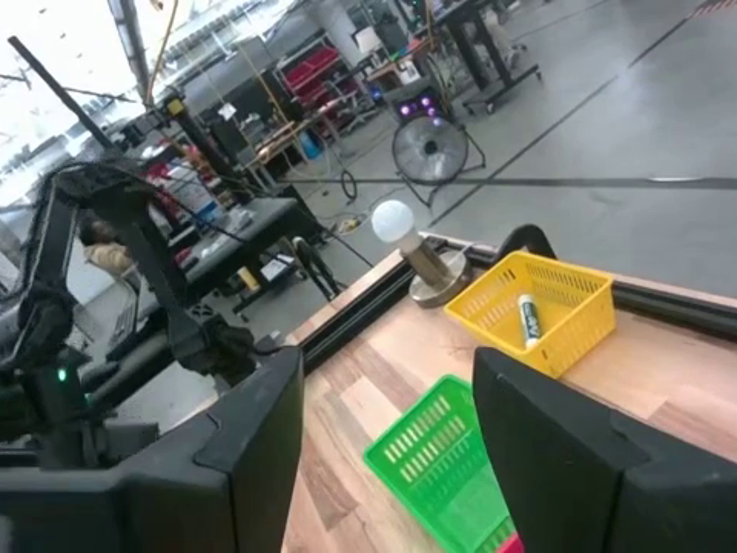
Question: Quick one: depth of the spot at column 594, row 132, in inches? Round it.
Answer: That's 120in.

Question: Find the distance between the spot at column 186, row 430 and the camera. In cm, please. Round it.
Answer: The depth is 7cm.

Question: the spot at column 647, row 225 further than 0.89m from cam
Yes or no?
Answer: Yes.

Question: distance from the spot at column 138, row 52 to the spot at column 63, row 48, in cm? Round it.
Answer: Looks like 59cm.

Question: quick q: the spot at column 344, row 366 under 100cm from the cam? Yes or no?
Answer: Yes.

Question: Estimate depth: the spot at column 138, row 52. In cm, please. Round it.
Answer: 344cm or so.

